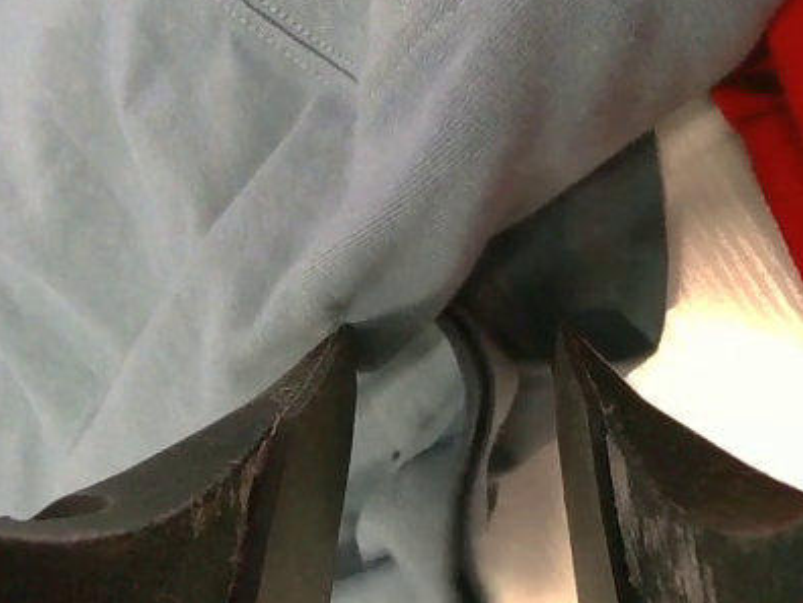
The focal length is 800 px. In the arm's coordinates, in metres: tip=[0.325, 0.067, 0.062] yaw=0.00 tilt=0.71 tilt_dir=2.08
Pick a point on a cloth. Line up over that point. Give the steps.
Cloth: pixel (55, 216)
Going straight down, the gripper lands at: (466, 346)
Gap right in the picture ≈ -0.129 m
Gap up in the picture ≈ 0.012 m
Picture right, in the arm's axes = (cos(yaw), sin(yaw)) = (cos(0.00), sin(0.00)) = (1.000, 0.000)
Picture up, in the arm's axes = (-sin(yaw), cos(yaw)) = (0.000, 1.000)
Move = gap right × picture right + gap up × picture up = -0.129 × (1.000, 0.000) + 0.012 × (0.000, 1.000) = (-0.129, 0.012) m
Target = tip + move = (0.325, 0.067) + (-0.129, 0.012) = (0.196, 0.079) m
Length of the move = √((-0.129)² + 0.012²) = 0.130 m
Lined up before the move (within 0.02 m)? 0.130 ≥ 0.02, so no
